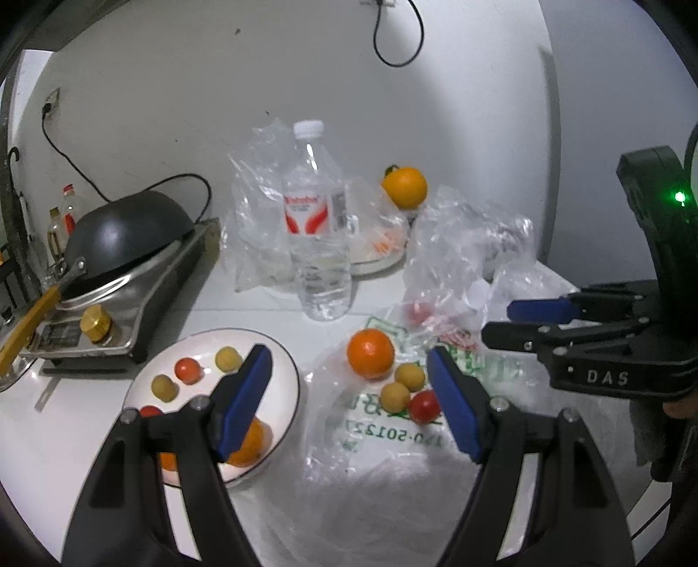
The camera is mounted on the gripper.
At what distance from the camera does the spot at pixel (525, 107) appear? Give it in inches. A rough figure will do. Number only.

21

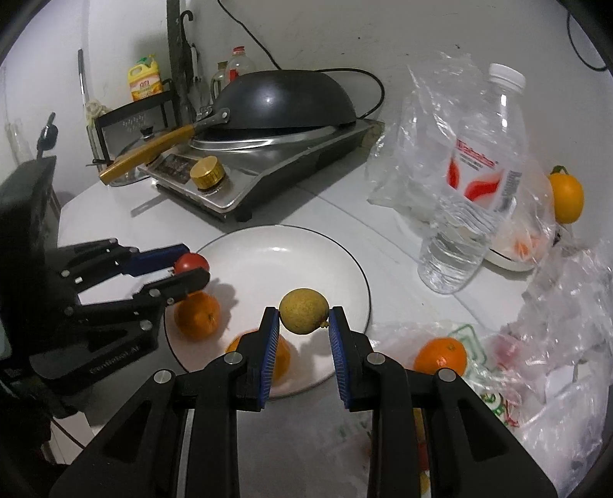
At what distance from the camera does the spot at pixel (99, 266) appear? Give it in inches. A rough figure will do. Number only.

5

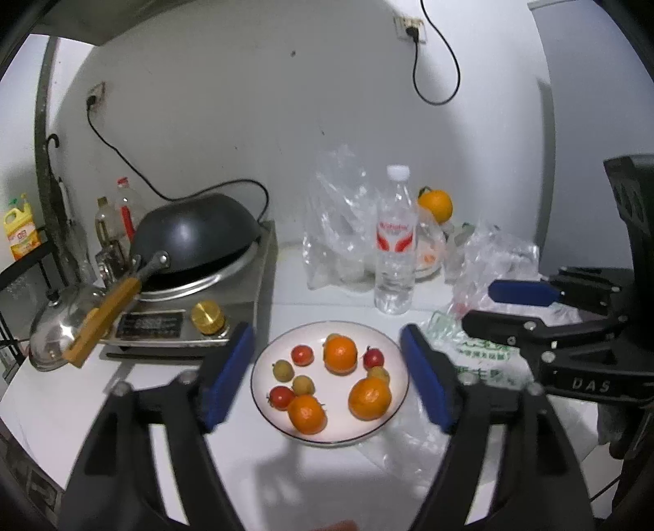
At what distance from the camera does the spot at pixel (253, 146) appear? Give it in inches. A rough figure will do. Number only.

23

